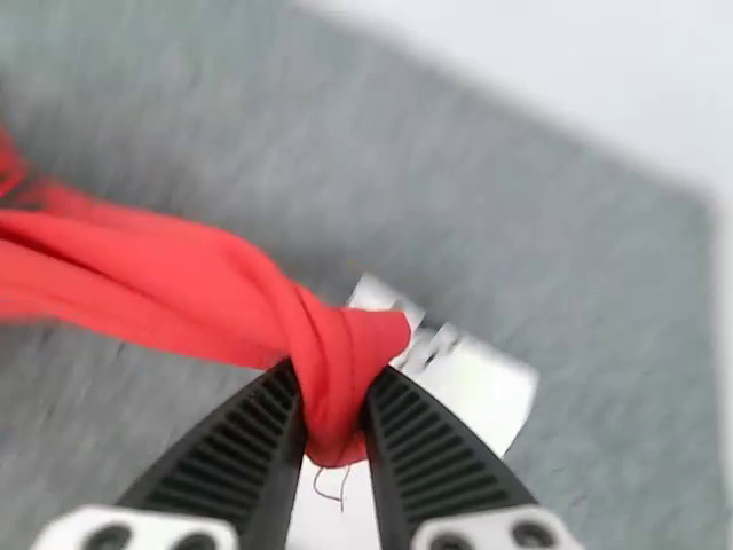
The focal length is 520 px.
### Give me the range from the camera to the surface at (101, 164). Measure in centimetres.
Estimated at 34.6 centimetres.

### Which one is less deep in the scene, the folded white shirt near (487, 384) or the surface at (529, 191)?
Pretty sure it's the folded white shirt near (487, 384).

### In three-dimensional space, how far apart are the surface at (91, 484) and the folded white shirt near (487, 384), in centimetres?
Roughly 25.8 centimetres.

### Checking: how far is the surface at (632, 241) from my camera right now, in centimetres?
49.7 centimetres or so.

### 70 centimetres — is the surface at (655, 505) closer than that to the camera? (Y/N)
Y

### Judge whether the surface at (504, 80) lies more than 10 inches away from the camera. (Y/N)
Y

